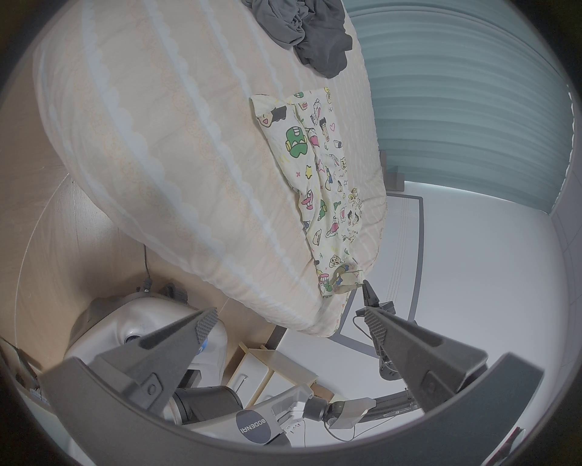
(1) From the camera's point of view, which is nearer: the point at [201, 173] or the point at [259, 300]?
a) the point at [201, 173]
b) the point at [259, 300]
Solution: a
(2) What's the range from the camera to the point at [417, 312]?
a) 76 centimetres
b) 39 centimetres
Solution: a
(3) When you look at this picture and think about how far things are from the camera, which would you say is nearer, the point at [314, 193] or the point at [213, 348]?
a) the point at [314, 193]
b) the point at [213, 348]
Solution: a
